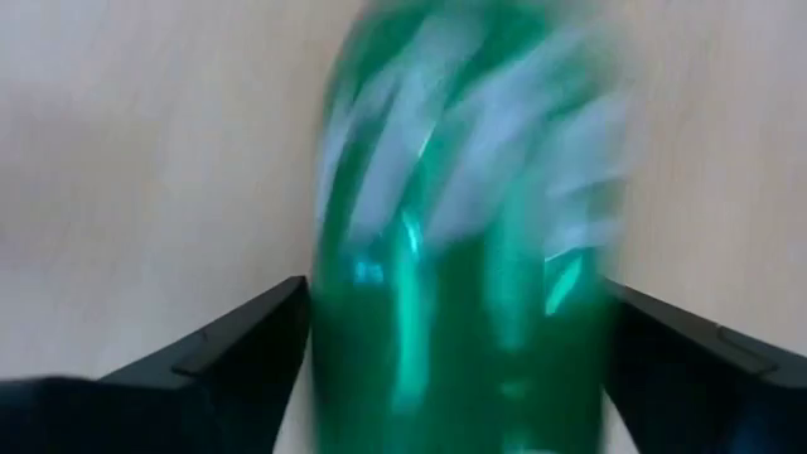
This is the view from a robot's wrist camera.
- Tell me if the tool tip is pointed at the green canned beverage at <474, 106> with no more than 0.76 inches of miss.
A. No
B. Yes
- A. No
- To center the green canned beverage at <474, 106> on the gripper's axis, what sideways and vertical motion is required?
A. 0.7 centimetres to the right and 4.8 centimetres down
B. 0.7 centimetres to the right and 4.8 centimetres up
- B. 0.7 centimetres to the right and 4.8 centimetres up
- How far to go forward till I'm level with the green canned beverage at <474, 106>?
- 1.1 centimetres.
